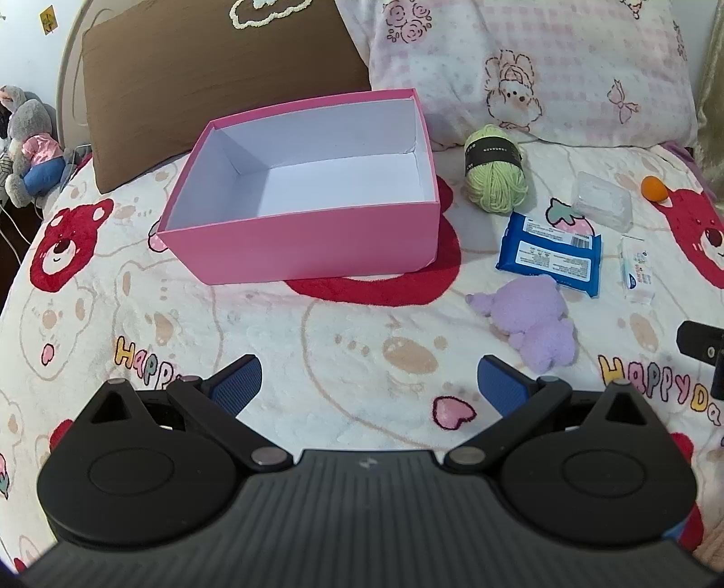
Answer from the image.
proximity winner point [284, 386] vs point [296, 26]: point [284, 386]
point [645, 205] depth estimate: 0.358 meters
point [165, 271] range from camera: 0.404 meters
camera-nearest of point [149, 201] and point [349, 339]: point [349, 339]
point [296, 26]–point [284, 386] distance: 0.525 meters
